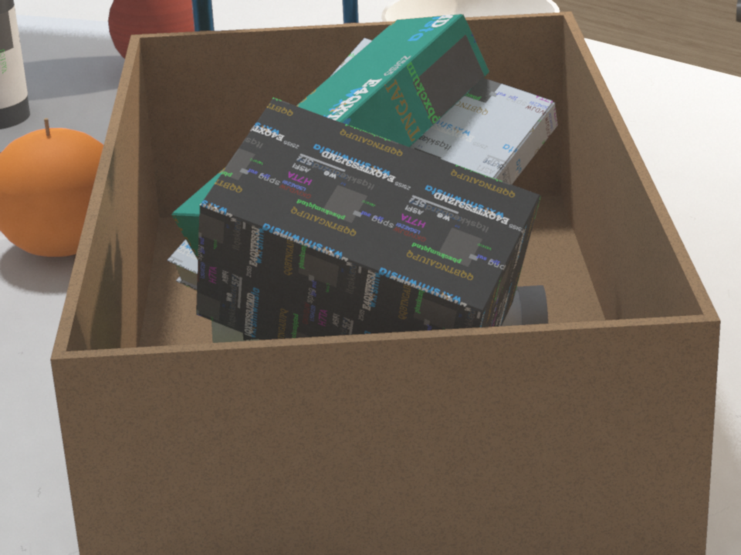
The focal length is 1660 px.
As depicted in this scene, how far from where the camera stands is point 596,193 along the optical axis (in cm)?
89.5

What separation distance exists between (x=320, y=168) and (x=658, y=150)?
1.505 ft

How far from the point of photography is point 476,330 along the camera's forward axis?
2.120 feet

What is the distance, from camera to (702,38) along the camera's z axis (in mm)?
3127

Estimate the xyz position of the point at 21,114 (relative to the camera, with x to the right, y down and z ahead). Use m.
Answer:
(-0.241, -0.112, 1.144)

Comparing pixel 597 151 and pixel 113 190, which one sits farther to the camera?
pixel 597 151

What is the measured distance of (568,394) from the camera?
0.658m

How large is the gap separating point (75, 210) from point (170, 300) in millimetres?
79

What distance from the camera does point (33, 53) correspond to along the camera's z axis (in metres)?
1.274

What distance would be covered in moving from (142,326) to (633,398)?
13.17 inches

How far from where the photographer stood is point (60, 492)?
771 millimetres

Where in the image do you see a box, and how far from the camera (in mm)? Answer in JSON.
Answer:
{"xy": [354, 235], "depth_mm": 667}

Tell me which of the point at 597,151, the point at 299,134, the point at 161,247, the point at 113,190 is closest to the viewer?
the point at 299,134

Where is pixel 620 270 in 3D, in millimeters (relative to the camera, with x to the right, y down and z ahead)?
(125, -4, 834)

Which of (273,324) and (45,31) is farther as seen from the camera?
(45,31)

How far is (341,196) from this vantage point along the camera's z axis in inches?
26.76

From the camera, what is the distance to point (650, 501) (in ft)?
2.241

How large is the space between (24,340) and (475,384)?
1.106 ft
